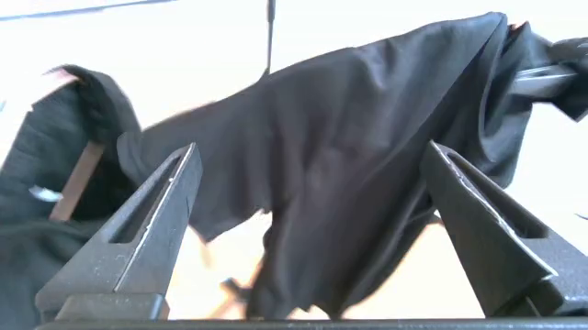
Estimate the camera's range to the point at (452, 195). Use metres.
0.138 metres
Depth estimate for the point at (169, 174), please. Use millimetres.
136 millimetres
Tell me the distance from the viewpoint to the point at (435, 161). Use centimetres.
15.3 centimetres
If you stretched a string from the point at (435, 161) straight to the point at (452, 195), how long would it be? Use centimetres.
2.2 centimetres
